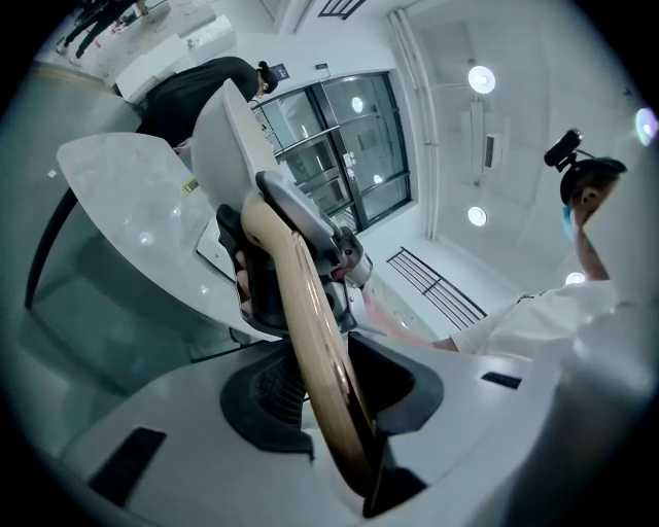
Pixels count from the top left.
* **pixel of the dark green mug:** not in this picture
* **nearer item, the spot at pixel (x=324, y=121) vs the smooth wooden handle at pixel (x=310, y=330):** the smooth wooden handle at pixel (x=310, y=330)
